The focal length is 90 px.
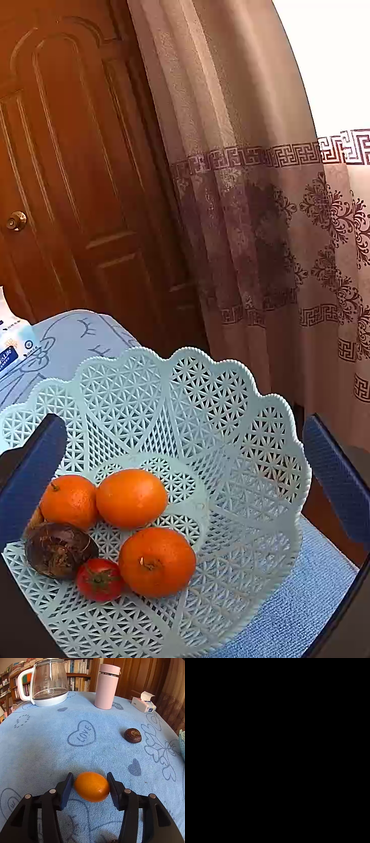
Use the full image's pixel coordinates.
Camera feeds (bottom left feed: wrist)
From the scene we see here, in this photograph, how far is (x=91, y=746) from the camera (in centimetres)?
16.3

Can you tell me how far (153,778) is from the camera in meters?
0.136

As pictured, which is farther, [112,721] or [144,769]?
[112,721]

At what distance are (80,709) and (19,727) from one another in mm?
183

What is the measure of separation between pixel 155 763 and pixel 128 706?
286 mm

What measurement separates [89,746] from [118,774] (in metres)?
0.071

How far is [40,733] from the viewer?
0.162m

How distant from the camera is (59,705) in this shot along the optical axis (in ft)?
0.824

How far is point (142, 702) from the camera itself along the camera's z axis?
1.030 ft

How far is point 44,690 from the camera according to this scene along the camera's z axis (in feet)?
0.684

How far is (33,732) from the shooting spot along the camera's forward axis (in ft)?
0.528

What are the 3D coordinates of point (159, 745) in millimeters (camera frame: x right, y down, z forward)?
(197, -16, 201)

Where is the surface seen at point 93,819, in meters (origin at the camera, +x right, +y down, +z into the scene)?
(0.001, 0.088, 0.088)

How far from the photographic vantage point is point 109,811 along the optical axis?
9.6cm

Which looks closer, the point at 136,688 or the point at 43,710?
the point at 43,710

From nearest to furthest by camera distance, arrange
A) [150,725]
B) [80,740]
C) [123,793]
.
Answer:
[123,793] → [80,740] → [150,725]

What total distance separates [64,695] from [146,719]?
12.93 inches
